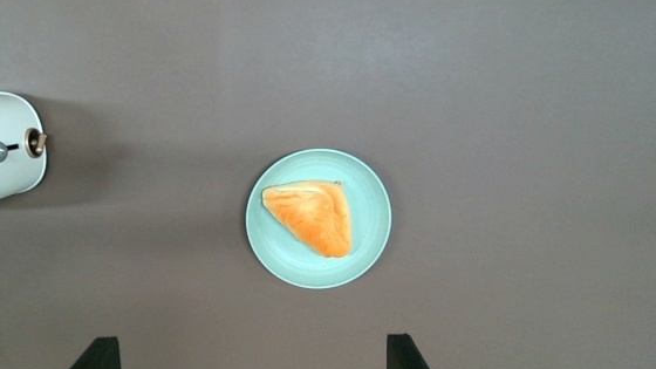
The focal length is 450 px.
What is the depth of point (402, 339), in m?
0.138
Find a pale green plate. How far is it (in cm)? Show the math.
Position in the image: (285, 257)
Edges: (246, 218), (390, 218)
Size in pixels = 390 - 246 = 144 px
Physical size ~ 20.1 cm
Distance = focal length * physical size / size in pixels = 450 * 20.1 / 144 = 62.8 cm
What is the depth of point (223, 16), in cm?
59.3
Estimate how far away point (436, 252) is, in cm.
65.6
